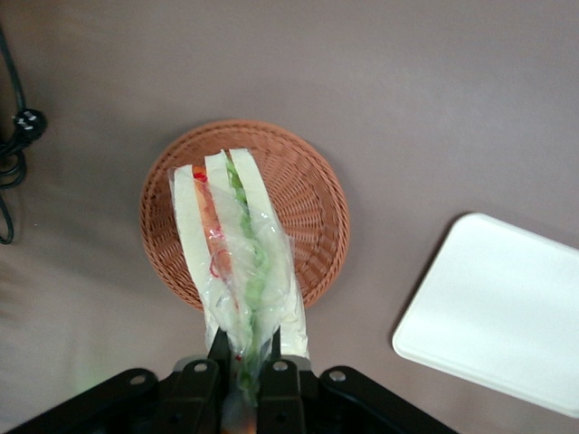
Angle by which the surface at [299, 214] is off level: 2 deg
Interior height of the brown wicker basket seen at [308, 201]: 0.044 m
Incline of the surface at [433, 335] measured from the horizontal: 1 deg
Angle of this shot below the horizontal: 73 deg
